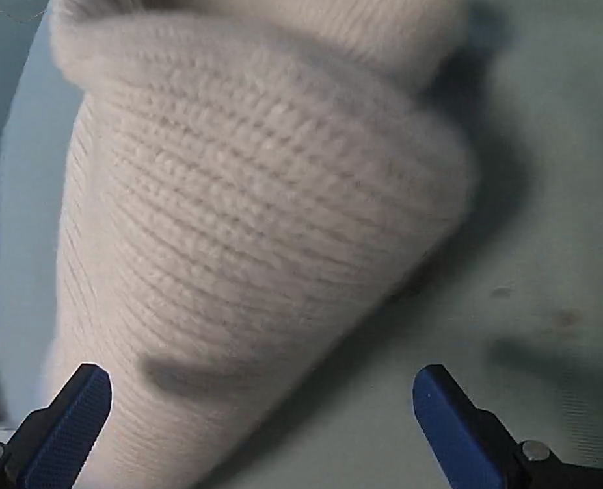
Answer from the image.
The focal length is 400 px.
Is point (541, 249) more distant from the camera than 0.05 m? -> yep
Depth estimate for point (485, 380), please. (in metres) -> I'd estimate 0.106 m.
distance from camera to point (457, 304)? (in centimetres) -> I'd say 11.4 cm.
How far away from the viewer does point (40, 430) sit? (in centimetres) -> Around 6.6 cm.
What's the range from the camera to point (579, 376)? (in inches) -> It's 3.5 in away.
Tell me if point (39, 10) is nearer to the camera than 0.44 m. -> nope
